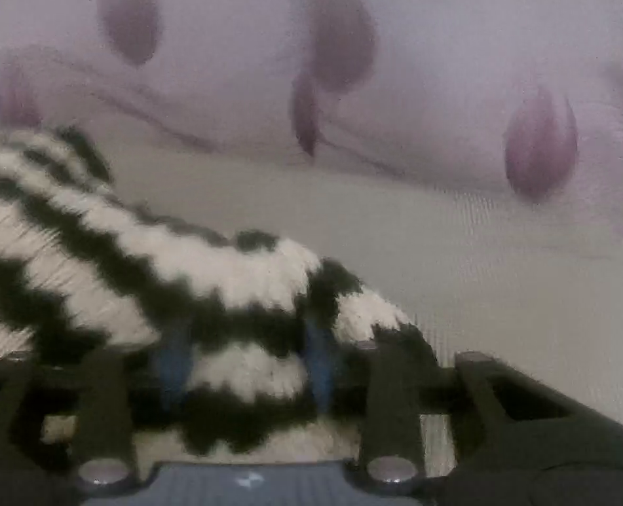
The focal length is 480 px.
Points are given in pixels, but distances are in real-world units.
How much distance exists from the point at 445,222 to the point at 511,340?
96mm

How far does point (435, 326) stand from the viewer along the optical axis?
0.738ft

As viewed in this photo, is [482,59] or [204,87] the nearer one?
[482,59]

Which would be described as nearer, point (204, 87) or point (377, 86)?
point (377, 86)

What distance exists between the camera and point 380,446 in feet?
0.215

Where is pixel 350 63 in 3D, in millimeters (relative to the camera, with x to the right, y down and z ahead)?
(26, -115, 284)

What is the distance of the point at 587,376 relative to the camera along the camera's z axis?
0.654 ft

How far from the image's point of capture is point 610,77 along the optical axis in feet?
0.863

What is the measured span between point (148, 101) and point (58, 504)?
347mm

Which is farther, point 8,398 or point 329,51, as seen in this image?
point 329,51

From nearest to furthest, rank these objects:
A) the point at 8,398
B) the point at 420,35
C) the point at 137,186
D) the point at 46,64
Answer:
1. the point at 8,398
2. the point at 420,35
3. the point at 137,186
4. the point at 46,64

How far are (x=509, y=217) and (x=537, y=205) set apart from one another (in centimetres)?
3.6

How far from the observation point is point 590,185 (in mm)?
308

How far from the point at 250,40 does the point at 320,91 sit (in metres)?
0.060

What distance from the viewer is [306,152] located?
1.119ft

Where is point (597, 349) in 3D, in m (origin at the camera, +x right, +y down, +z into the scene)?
(0.146, 0.051, 0.214)

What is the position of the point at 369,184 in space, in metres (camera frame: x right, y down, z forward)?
(0.039, -0.045, 0.321)

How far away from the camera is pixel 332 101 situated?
0.307 m

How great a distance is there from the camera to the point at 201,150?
35.5 centimetres

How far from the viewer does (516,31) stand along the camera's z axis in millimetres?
257

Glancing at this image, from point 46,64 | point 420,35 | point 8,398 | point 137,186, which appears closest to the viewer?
point 8,398

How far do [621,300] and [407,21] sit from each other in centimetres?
20.5
